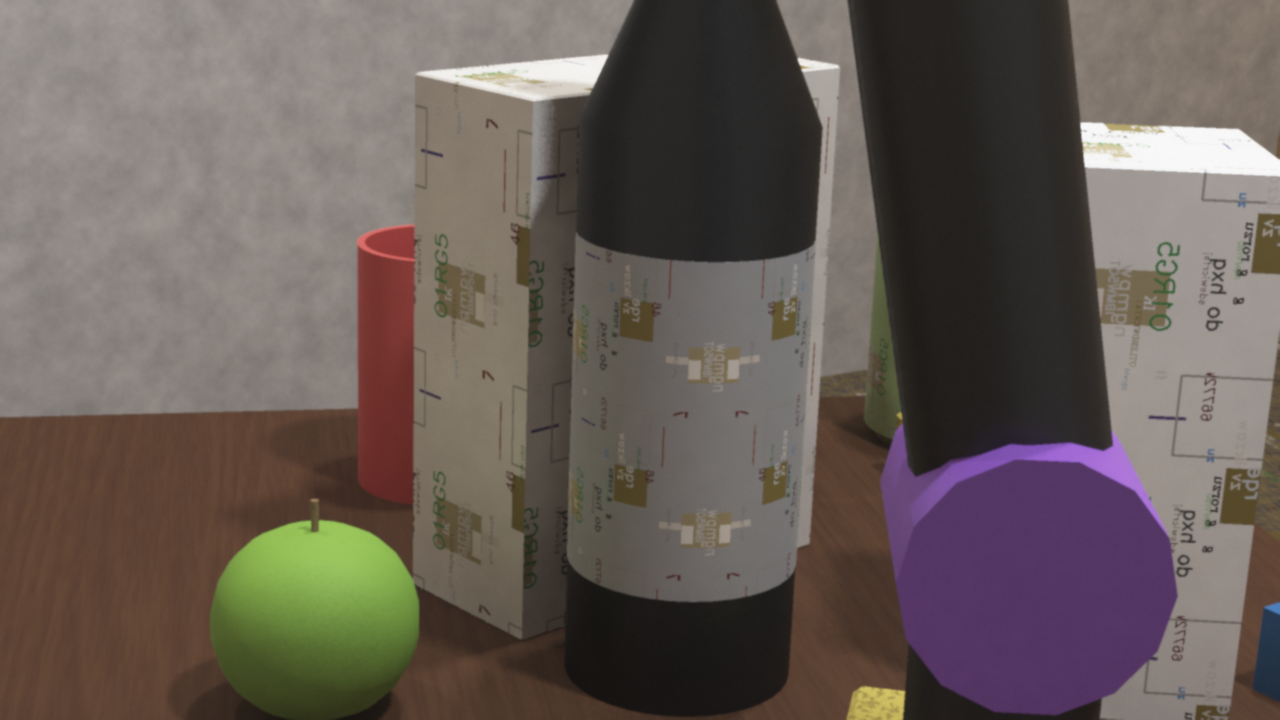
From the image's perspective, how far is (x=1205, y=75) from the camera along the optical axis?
14.693ft

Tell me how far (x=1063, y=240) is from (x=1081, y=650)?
0.08 m

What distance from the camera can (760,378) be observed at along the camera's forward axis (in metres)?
0.62

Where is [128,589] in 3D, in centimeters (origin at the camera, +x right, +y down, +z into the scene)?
(-18.4, 8.3, 73.1)

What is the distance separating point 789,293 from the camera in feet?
2.04

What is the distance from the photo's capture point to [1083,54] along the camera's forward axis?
4.27 meters

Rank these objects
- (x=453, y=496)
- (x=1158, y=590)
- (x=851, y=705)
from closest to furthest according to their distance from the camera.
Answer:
(x=1158, y=590)
(x=851, y=705)
(x=453, y=496)

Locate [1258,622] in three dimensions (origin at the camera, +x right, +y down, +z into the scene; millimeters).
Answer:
(226, 96, 739)

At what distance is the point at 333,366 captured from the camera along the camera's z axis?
3549 mm

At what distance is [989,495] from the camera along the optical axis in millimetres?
385

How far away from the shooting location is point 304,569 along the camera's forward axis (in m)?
0.61

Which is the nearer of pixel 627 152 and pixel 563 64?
pixel 627 152

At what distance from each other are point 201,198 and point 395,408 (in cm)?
261.8

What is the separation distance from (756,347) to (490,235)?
0.11 m

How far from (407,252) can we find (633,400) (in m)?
0.26

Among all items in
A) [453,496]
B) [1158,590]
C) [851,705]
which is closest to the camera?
[1158,590]

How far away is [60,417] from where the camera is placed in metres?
0.91

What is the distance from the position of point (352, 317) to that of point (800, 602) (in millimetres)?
2861

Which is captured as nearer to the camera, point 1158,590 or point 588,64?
point 1158,590

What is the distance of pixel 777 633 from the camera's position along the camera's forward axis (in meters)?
0.66

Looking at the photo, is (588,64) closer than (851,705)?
No

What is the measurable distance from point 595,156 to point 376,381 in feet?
0.76

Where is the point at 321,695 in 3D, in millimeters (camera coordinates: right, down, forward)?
(-96, 101, 613)
